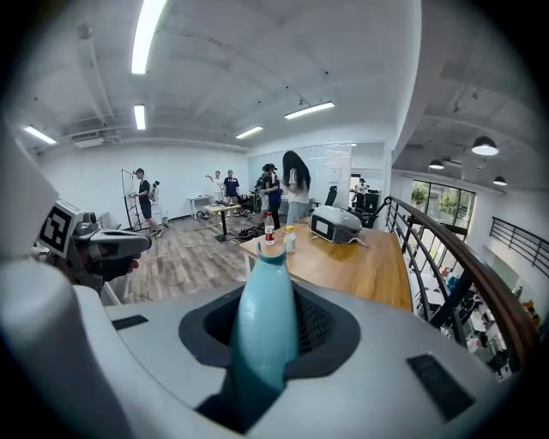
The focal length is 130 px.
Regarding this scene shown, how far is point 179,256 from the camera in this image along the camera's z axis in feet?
6.42

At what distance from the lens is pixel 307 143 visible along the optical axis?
370.1cm

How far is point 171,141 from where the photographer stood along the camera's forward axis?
10.496ft

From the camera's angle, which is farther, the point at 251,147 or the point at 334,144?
the point at 251,147

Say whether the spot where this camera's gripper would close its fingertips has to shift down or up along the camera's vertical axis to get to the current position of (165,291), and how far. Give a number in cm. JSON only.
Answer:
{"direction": "down", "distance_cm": 85.7}

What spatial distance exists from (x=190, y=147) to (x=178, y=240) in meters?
3.53

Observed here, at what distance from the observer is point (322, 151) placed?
3.46m

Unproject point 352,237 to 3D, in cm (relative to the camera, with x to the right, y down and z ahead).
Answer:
(57.3, 14.1, 84.8)

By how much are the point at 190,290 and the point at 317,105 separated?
3.82 meters

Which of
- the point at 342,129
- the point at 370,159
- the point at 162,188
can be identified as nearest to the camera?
the point at 342,129

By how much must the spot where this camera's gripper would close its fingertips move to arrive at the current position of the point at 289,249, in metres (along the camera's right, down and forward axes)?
(0.107, 0.143, 0.660)

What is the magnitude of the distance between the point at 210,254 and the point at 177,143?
4266 mm

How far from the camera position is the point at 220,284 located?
57.00 inches

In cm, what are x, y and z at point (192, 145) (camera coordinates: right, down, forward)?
(-300.3, -271.1, 402.4)

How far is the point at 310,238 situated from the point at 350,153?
329.3cm

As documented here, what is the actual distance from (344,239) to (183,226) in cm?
417.2

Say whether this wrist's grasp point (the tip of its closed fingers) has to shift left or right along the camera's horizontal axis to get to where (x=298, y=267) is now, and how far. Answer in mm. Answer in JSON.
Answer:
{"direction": "right", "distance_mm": 143}

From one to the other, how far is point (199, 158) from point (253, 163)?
225.7 centimetres

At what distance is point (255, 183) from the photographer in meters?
5.52

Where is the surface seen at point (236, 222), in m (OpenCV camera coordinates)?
(-1.131, 0.150, 3.914)

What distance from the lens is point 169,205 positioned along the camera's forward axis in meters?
3.87

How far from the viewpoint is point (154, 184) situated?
3.28m

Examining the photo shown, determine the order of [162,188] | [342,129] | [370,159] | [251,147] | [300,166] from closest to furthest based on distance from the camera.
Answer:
[300,166] → [342,129] → [370,159] → [162,188] → [251,147]

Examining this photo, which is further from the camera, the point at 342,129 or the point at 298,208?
the point at 342,129

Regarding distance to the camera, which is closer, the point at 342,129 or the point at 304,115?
the point at 342,129

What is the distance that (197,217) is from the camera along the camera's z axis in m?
4.44

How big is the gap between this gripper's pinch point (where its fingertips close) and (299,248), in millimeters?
772
